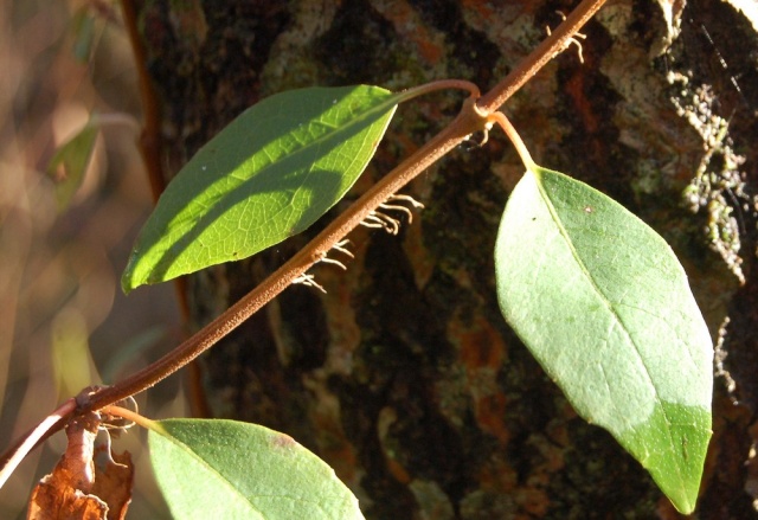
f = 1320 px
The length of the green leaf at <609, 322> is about 5.5 cm.
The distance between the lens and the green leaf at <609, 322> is 19.5 cm.
